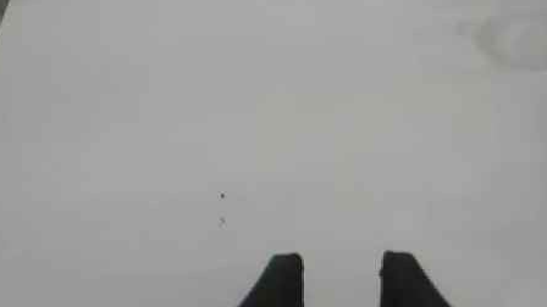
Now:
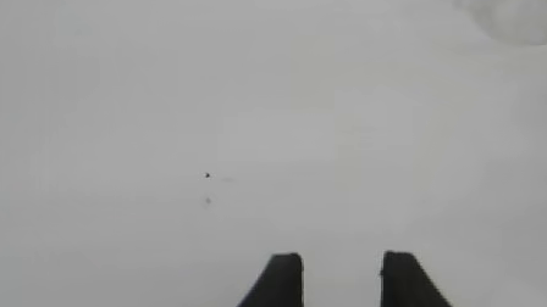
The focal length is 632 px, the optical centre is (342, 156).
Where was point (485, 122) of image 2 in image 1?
[488, 146]
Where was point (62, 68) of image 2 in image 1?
[84, 94]
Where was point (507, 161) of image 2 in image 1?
[509, 183]
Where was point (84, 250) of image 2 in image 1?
[104, 268]
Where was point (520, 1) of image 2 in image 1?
[522, 30]
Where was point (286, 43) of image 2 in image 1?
[297, 69]
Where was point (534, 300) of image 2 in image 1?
out of view
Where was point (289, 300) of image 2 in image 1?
on the gripper
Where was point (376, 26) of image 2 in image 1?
[384, 53]
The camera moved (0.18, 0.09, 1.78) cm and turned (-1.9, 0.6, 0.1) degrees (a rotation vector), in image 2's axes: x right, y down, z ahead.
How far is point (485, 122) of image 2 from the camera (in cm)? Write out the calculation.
In image 1: (488, 146)
Lens distortion: small
Corrected for the turn = (488, 146) rotated by (1.9, -0.6, -0.1) degrees = (481, 125)
Disparity in x = 481 - 485 = -4 px, too small to triangulate
Depth by eye ≈ 41.0 cm
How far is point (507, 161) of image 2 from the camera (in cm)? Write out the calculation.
In image 1: (509, 183)
Lens distortion: small
Corrected for the turn = (509, 183) rotated by (1.9, -0.6, -0.1) degrees = (502, 162)
Disparity in x = 502 - 507 = -5 px, too small to triangulate
Depth by eye ≈ 39.4 cm
